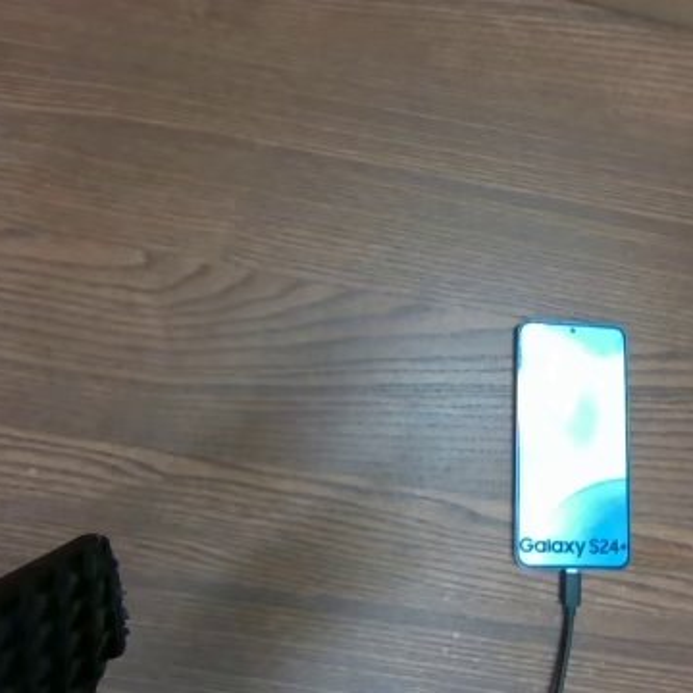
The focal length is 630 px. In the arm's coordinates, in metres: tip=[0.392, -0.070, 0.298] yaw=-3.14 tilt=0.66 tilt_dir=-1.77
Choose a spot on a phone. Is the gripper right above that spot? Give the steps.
Phone: at (570, 387)
Spot straight below the gripper: (344, 491)
Error right in the image ≈ 0.145 m
Error up in the image ≈ 0.068 m
Image right, in the arm's axes = (cos(yaw), sin(yaw)) = (cos(-3.14), sin(-3.14)) = (-1.000, -0.002)
Image up, in the arm's axes = (-sin(yaw), cos(yaw)) = (0.002, -1.000)
Move = error right × image right + error up × image up = 0.145 × (-1.000, -0.002) + 0.068 × (0.002, -1.000) = (-0.145, -0.068) m
Goal = tip + move = (0.392, -0.070) + (-0.145, -0.068) = (0.247, -0.138) m
Distance to move = √((-0.145)² + (-0.068)²) = 0.160 m
Lined up (within 0.02 m)? 0.160 ≥ 0.02, so no
